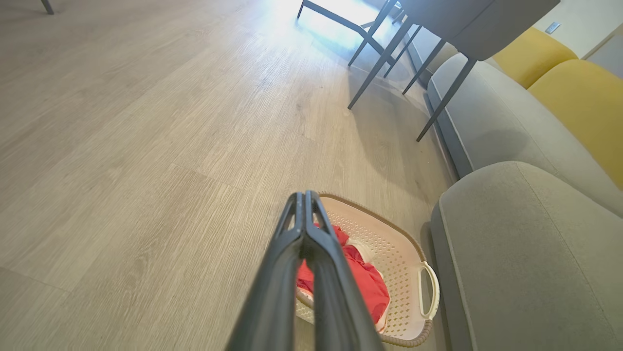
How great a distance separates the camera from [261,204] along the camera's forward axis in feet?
1.976

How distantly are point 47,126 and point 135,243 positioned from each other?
0.371 m

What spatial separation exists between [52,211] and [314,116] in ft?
2.550

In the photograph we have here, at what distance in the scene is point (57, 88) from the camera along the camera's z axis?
1.912ft

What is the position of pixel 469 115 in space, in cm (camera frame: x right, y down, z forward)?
(77.7, -24.9, 113.7)

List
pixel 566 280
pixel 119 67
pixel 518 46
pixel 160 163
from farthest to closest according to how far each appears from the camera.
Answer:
1. pixel 518 46
2. pixel 119 67
3. pixel 160 163
4. pixel 566 280

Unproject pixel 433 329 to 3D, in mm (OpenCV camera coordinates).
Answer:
(309, 406, 573)

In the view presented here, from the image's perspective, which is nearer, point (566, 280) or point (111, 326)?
point (111, 326)

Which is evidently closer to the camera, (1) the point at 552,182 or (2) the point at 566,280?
(2) the point at 566,280

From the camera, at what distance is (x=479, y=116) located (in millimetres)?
1083

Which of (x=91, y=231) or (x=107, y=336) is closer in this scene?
(x=107, y=336)

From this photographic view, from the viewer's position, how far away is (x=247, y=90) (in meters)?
0.880

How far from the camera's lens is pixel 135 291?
1.287ft

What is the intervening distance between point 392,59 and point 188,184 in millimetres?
1436

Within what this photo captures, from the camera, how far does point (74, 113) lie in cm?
56.4

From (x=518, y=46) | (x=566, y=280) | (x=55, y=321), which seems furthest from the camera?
(x=518, y=46)

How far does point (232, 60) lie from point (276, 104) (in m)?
0.281

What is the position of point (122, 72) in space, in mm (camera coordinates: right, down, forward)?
(-567, -285, 701)

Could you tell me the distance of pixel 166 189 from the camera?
0.530 m

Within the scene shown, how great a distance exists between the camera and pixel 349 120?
3.372ft

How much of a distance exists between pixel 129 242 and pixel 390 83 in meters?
1.518

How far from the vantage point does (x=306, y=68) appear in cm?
117.6

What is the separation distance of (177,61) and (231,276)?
2.485 ft
